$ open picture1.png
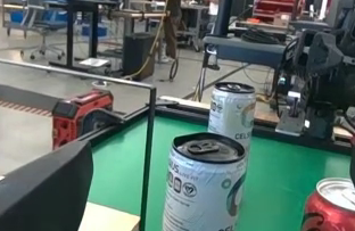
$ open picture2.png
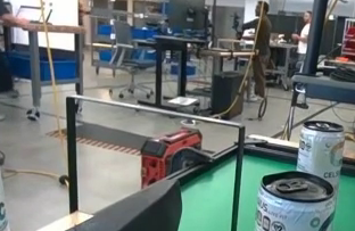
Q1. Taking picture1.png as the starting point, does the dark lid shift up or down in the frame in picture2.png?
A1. Down.

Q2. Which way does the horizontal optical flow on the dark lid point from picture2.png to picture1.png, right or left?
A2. Left.

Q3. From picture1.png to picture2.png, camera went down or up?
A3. Up.

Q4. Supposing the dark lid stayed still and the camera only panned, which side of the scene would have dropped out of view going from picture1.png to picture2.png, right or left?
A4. Right.

